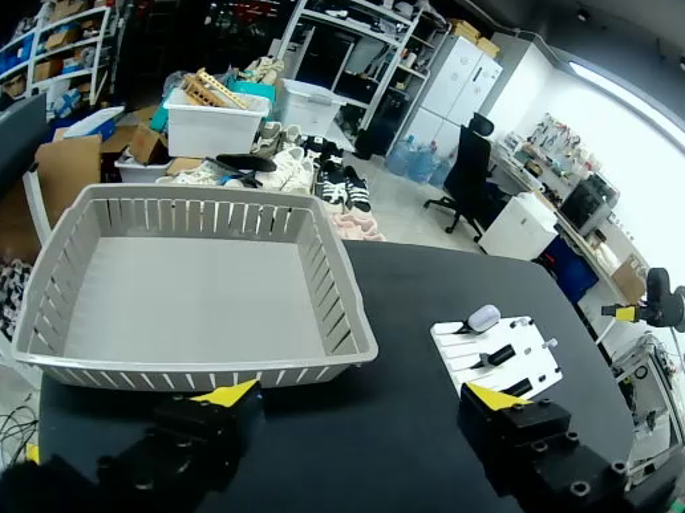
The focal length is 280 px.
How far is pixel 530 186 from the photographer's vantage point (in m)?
2.470

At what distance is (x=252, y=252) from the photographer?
0.376m

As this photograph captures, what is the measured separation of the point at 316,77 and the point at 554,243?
2.967m

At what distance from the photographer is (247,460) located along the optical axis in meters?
0.186

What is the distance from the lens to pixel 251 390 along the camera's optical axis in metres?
0.094

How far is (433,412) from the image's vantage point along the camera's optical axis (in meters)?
0.280

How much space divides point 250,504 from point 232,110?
1062 mm

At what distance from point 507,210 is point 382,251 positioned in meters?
2.194

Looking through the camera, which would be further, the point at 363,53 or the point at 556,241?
the point at 363,53

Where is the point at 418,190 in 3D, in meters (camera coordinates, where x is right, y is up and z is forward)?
(0.832, 0.748, 2.973)

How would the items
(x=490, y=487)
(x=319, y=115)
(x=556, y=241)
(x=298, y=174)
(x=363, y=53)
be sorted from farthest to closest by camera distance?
(x=363, y=53)
(x=556, y=241)
(x=319, y=115)
(x=298, y=174)
(x=490, y=487)

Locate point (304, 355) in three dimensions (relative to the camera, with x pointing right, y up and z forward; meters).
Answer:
(-0.042, -0.107, 0.290)

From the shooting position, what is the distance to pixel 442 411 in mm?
285

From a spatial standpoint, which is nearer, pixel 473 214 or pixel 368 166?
pixel 473 214

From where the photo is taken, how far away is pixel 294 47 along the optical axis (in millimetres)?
2271

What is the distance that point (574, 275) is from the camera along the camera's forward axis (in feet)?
6.910

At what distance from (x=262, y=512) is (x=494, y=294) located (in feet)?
1.802

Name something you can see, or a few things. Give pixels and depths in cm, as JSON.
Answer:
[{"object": "box", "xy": [201, 296], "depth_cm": 29.7}, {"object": "board", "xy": [505, 355], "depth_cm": 33.9}]
